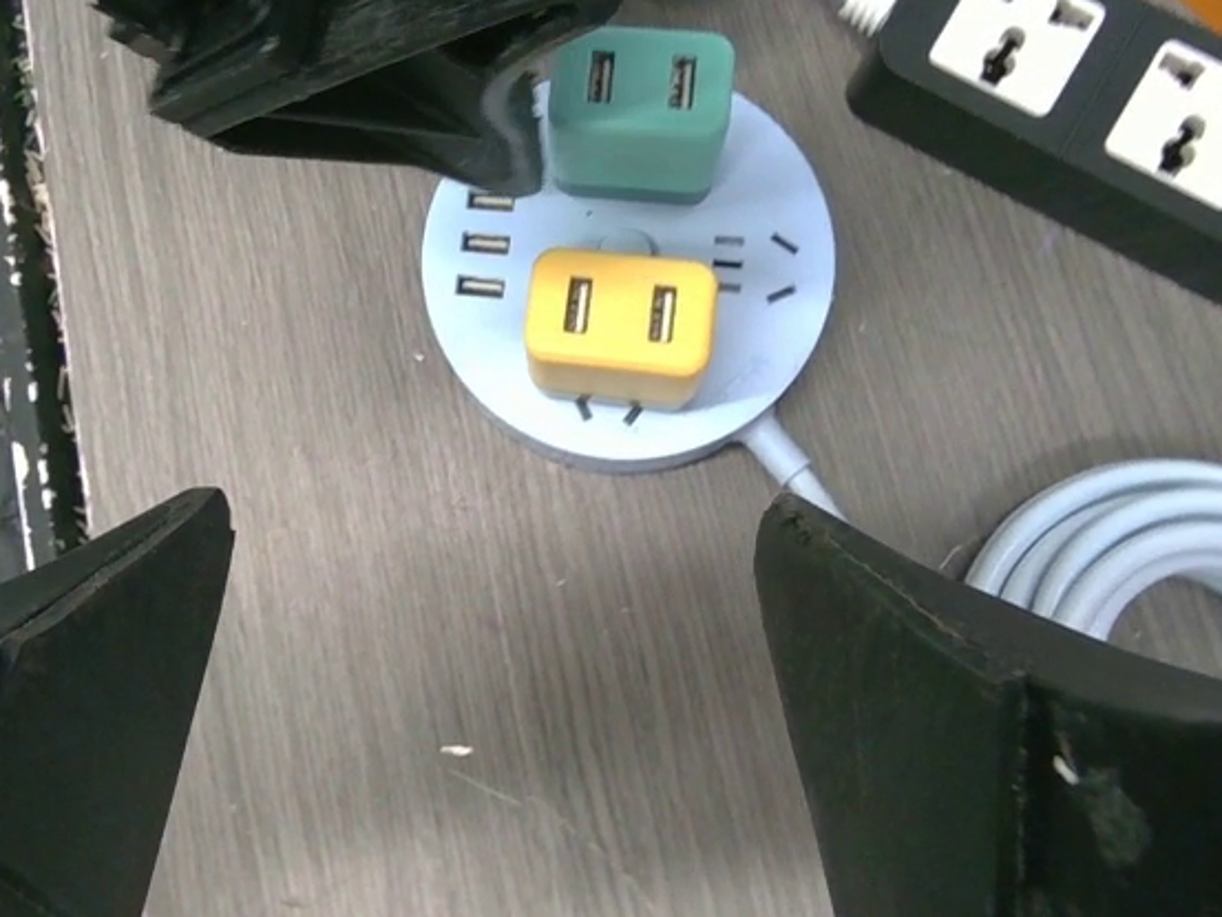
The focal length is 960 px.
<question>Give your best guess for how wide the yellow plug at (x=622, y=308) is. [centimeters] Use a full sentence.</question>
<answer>To grasp the yellow plug at (x=622, y=308), the gripper must open about 3.9 centimeters.</answer>
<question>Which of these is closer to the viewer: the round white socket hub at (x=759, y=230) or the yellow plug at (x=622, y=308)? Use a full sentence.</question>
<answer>The round white socket hub at (x=759, y=230) and the yellow plug at (x=622, y=308) differ in depth, and the closer of them is the yellow plug.</answer>
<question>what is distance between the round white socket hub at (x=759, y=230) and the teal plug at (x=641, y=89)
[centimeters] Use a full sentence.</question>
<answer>In the real scene, the round white socket hub at (x=759, y=230) and the teal plug at (x=641, y=89) are separated by 5.8 centimeters, point to point.</answer>
